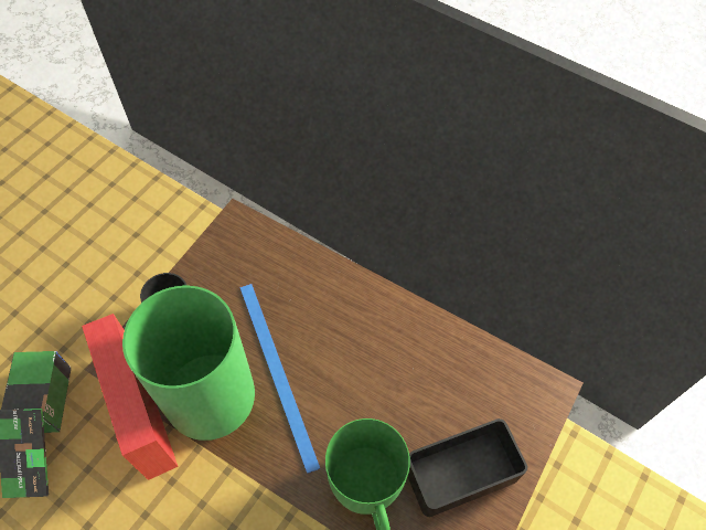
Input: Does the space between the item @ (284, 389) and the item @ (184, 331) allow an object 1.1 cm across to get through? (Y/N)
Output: Y
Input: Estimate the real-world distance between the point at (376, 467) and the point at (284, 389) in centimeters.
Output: ~14.9 cm
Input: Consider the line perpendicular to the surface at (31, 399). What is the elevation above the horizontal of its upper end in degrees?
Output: ~90 degrees
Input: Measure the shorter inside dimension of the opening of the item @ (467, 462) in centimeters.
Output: ~6.1 cm
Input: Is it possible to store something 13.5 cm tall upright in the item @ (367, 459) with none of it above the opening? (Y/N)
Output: N
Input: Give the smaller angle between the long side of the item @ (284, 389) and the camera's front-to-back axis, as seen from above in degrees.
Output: ~23 degrees
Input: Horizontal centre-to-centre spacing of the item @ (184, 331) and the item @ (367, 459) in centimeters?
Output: ~21.8 cm
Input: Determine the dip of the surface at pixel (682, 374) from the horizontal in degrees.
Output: ~90 degrees
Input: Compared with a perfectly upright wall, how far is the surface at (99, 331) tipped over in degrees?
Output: ~90 degrees
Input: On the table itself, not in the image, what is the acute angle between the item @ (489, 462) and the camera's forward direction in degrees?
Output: ~68 degrees
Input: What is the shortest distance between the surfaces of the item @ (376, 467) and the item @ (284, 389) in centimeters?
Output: ~1.7 cm
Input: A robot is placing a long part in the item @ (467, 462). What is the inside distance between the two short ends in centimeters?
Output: ~11.8 cm
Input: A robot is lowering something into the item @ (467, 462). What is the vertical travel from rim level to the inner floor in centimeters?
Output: ~4.3 cm
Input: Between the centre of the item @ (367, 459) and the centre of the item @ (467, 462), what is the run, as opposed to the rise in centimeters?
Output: ~11.4 cm
